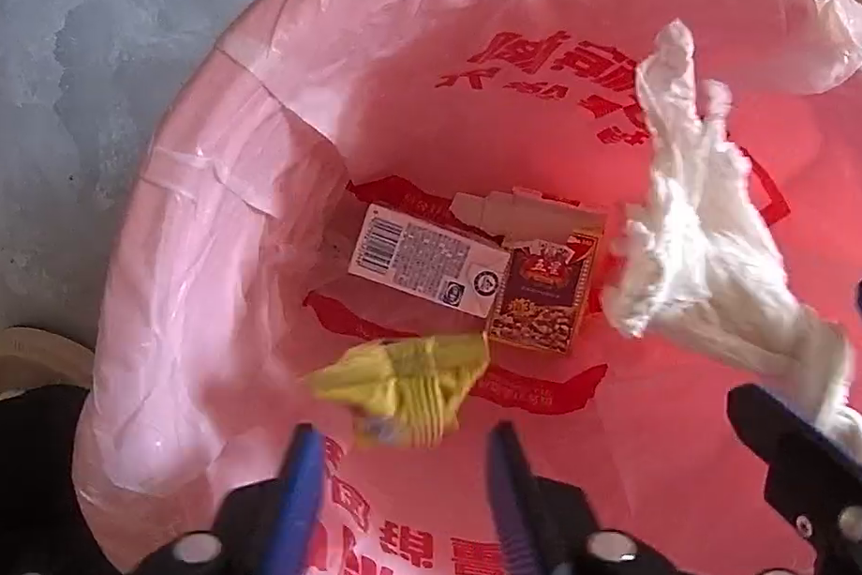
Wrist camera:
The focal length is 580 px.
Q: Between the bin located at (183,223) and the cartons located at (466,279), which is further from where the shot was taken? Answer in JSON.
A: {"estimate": "cartons"}
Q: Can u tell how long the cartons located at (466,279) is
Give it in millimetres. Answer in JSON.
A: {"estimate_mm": 87}
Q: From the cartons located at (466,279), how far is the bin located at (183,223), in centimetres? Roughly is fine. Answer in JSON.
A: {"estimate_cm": 22}
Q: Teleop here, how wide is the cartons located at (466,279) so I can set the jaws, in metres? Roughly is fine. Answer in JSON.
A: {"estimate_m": 0.04}
